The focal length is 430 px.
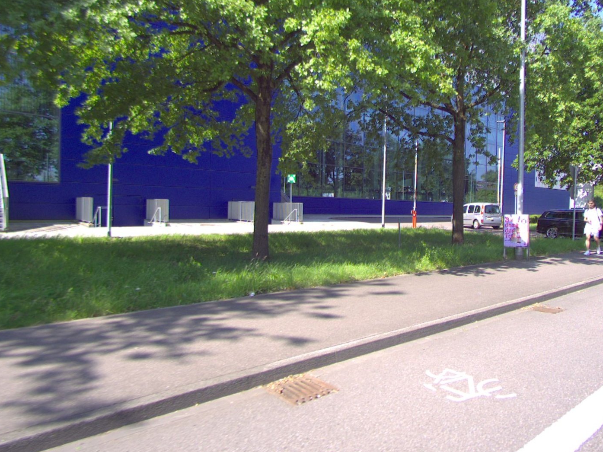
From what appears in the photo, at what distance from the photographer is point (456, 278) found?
27.4 feet

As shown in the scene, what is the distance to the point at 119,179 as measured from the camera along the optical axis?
22519mm

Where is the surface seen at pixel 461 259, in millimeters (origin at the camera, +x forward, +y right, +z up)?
(10463, 4012, -804)

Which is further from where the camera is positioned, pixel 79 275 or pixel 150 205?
pixel 150 205

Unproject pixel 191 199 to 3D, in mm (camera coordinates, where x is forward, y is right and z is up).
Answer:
(24791, -6174, 1467)

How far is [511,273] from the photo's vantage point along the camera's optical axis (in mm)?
9130

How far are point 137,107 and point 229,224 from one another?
9.56 m

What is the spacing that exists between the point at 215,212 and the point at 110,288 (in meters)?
19.1

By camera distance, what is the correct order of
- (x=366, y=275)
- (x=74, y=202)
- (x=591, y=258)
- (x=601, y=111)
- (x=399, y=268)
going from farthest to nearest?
(x=601, y=111)
(x=74, y=202)
(x=591, y=258)
(x=399, y=268)
(x=366, y=275)

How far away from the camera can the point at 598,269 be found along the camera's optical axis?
391 inches

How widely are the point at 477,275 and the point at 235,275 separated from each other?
4981 mm

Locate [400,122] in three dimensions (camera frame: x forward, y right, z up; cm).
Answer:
(1594, 379, 380)

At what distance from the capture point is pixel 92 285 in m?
6.73

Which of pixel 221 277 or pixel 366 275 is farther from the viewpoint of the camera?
pixel 366 275

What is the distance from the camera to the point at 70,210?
2132 centimetres

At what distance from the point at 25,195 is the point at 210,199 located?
28.8ft

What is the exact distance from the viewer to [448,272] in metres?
9.10

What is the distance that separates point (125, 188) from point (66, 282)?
664 inches

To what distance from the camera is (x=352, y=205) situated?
41818 mm

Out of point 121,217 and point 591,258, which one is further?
point 121,217

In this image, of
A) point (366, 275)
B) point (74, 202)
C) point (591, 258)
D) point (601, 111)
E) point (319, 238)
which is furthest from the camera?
point (601, 111)

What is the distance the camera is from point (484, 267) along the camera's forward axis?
9.77 m

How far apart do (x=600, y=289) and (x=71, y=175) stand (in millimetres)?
21630
